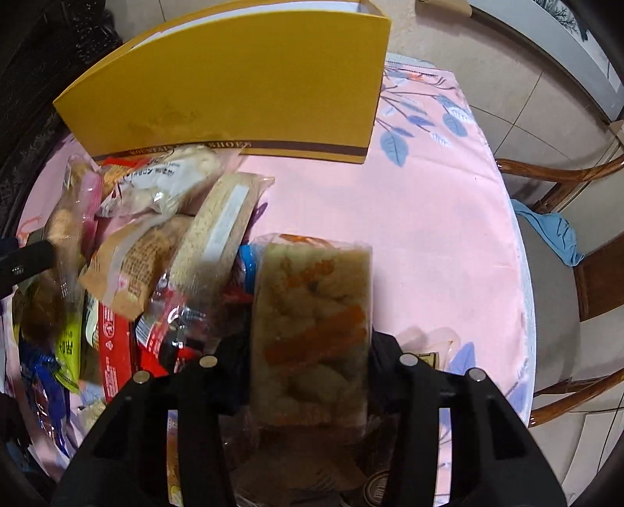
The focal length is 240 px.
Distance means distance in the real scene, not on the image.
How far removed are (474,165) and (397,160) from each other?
8.8 cm

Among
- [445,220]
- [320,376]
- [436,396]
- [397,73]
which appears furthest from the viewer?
[397,73]

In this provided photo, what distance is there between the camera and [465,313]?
131 millimetres

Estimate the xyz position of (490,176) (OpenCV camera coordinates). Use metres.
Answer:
(0.177, -0.077, 0.177)

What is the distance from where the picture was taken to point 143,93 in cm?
11.8

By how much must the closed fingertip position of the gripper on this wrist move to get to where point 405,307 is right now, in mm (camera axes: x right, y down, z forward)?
(57, -5, 7)

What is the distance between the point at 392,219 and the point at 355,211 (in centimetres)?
2.7

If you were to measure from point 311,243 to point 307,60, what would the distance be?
0.103 m

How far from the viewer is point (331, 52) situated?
0.309 ft

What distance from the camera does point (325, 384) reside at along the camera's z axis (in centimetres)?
7.8

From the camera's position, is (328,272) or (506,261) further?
(506,261)

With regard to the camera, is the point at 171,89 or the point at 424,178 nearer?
the point at 171,89

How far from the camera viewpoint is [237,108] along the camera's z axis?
0.453ft

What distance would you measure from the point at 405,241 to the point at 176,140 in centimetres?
20.4

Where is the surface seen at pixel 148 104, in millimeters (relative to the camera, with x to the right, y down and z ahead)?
(-128, -119, 129)

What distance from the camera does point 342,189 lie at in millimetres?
171

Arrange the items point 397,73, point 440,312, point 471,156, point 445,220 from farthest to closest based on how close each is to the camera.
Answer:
point 397,73 > point 471,156 > point 445,220 > point 440,312

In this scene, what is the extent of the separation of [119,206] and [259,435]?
0.594 feet

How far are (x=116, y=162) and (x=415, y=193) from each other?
0.964ft

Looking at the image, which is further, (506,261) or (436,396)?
(506,261)

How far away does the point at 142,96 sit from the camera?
0.121 m

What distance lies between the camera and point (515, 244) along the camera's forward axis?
148 millimetres

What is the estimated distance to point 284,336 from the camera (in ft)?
0.278

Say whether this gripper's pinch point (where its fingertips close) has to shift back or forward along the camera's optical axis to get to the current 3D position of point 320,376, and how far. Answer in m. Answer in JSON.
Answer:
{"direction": "back", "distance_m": 0.050}

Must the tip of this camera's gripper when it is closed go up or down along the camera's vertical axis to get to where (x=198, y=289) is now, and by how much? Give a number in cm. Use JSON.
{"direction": "up", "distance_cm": 2.1}

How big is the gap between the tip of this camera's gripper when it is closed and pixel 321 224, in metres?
0.065

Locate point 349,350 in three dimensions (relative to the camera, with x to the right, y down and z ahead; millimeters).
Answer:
(15, 36, 84)
